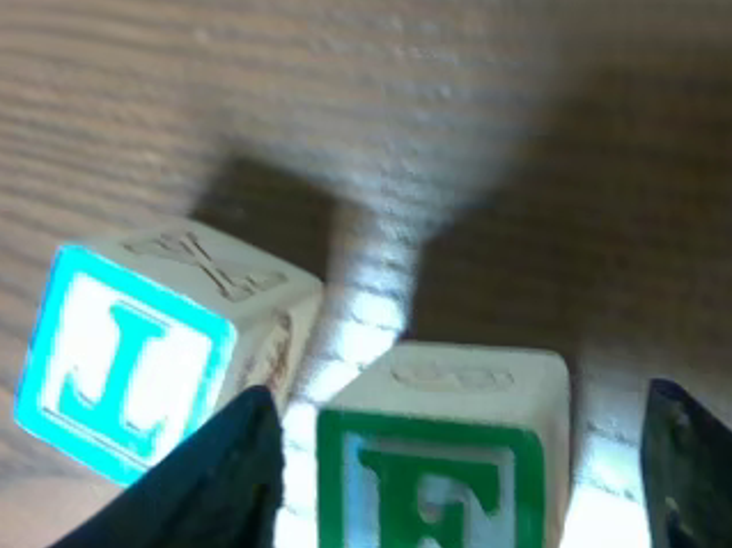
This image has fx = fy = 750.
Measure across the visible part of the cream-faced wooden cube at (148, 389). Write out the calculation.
Actual size ≈ 4.1 cm
Endpoints: (115, 480), (207, 228)
Size in the image = √((207 − 115)² + (480 − 228)²) = 268 px
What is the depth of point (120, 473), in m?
0.104
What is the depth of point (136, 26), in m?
0.134
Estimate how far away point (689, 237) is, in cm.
11.2
